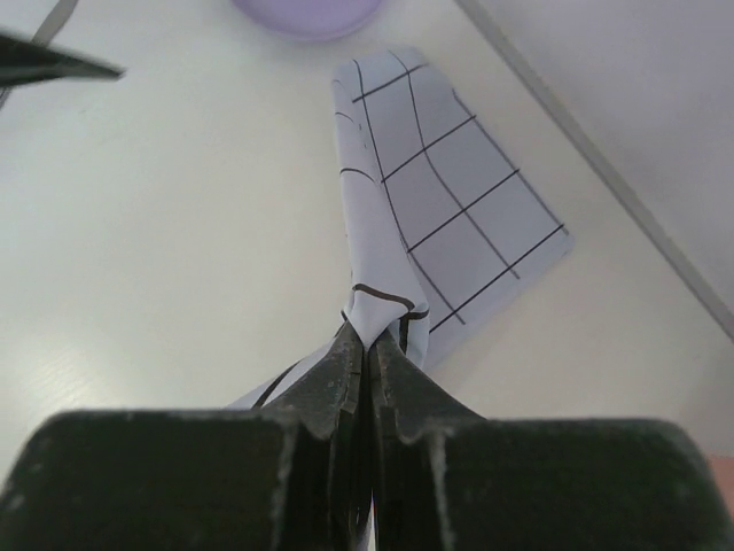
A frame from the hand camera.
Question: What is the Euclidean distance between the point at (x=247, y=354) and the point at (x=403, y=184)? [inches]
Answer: 9.7

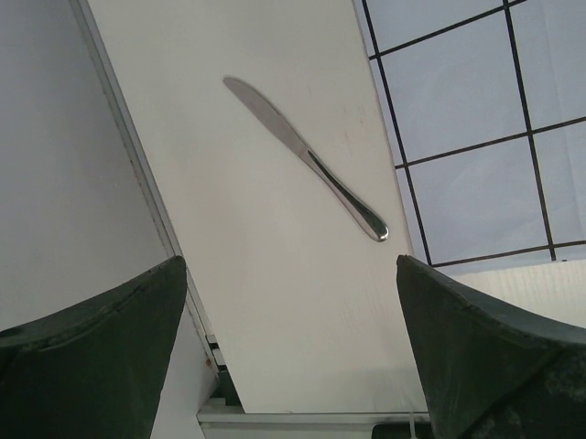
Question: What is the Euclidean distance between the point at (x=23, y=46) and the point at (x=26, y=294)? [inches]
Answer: 9.3

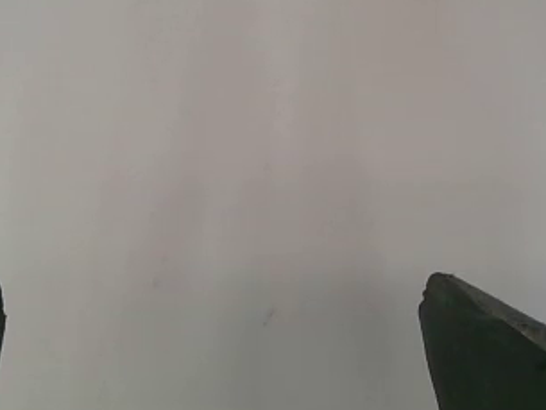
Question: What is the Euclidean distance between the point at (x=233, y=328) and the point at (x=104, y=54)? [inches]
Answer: 6.5

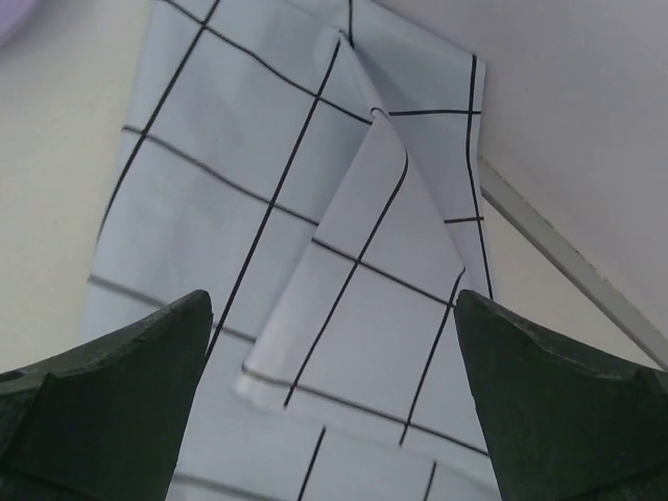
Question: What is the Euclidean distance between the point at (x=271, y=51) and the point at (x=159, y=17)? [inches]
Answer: 2.7

